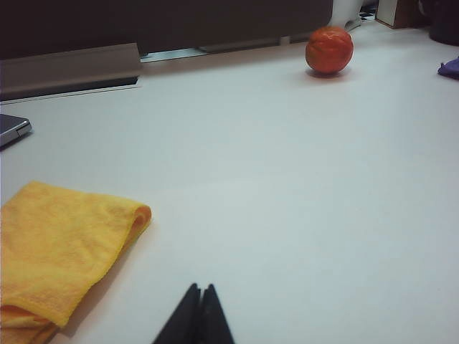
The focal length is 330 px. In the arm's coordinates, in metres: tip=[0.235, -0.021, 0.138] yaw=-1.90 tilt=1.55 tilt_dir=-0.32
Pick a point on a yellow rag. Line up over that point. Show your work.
Yellow rag: at (64, 236)
Spot straight below the gripper: below the image
Gap right in the image ≈ -0.152 m
Gap up in the image ≈ 0.144 m
Image right, in the arm's axes = (cos(yaw), sin(yaw)) = (cos(-1.90), sin(-1.90)) = (-0.323, -0.946)
Image up, in the arm's axes = (-sin(yaw), cos(yaw)) = (0.946, -0.323)
Move = gap right × image right + gap up × image up = -0.152 × (-0.323, -0.946) + 0.144 × (0.946, -0.323) = (0.185, 0.097) m
Goal = tip + move = (0.235, -0.021) + (0.185, 0.097) = (0.420, 0.076) m
Distance to move = √(0.185² + 0.097²) = 0.209 m
Lined up to begin with (within 0.02 m)? 0.209 ≥ 0.02, so no
